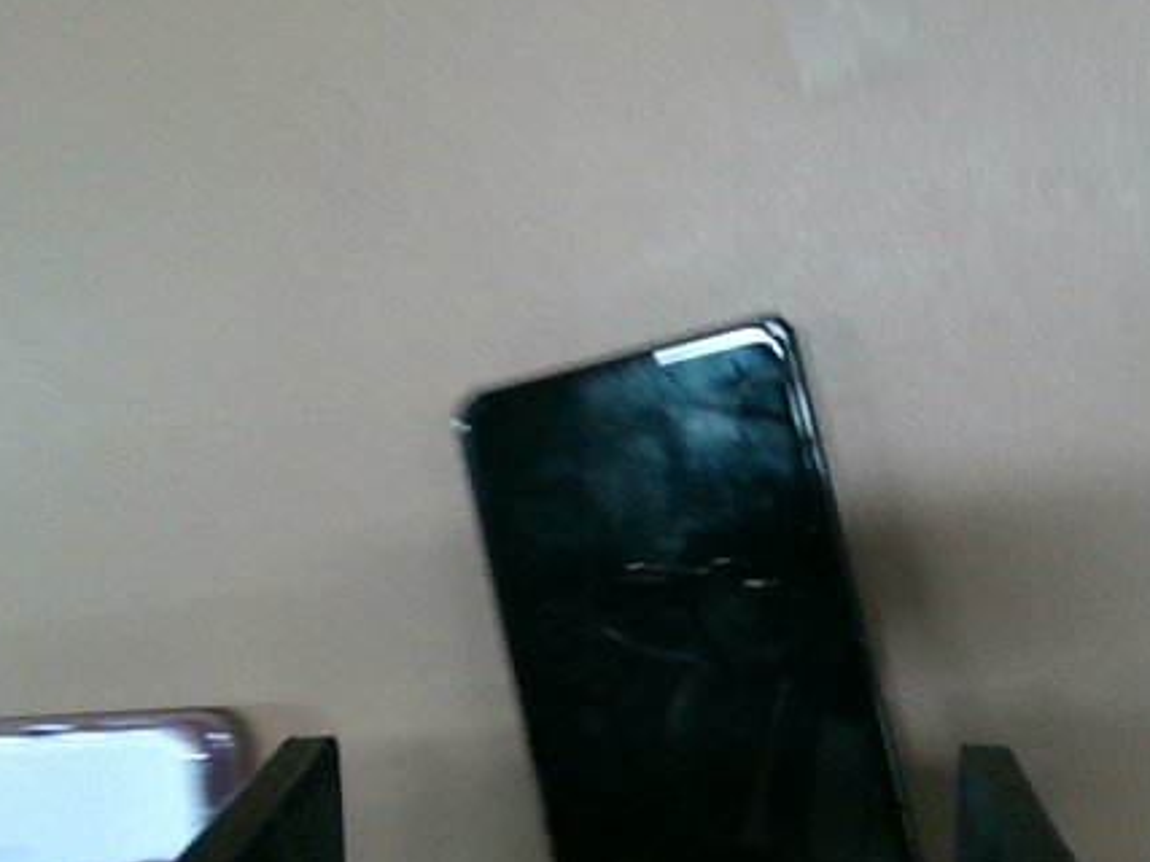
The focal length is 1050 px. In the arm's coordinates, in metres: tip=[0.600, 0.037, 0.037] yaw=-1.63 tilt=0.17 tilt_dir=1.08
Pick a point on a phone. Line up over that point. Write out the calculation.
Phone: at (717, 771)
Where the gripper would land: (693, 692)
Error right in the picture: about 0.004 m
Error up in the picture: about -0.016 m
Picture right, in the arm's axes = (cos(yaw), sin(yaw)) = (cos(-1.63), sin(-1.63)) = (-0.059, -0.998)
Picture up, in the arm's axes = (-sin(yaw), cos(yaw)) = (0.998, -0.059)
Move = error right * picture right + error up * picture up = 0.004 * (-0.059, -0.998) + (-0.016) * (0.998, -0.059) = (-0.016, -0.003) m
Target = tip + move = (0.600, 0.037) + (-0.016, -0.003) = (0.584, 0.034) m
Length of the move = sqrt((-0.016)^2 + (-0.003)^2) = 0.016 m
Lined up already (within 0.02 m)? 0.016 < 0.02, so yes
